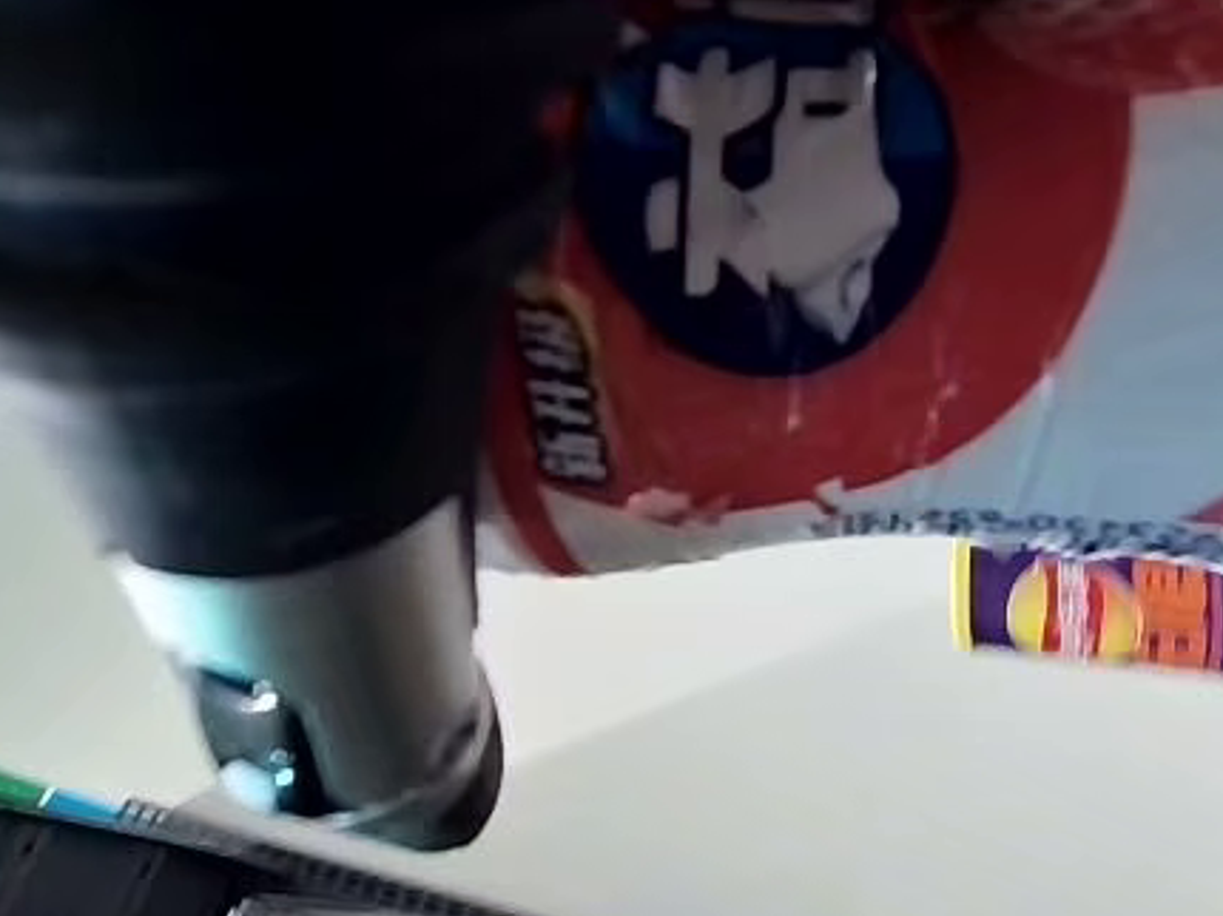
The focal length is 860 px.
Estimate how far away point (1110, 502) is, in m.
0.08
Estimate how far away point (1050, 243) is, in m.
0.07
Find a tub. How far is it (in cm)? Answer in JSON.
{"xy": [1067, 280], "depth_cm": 7.2}
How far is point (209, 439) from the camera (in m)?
0.06
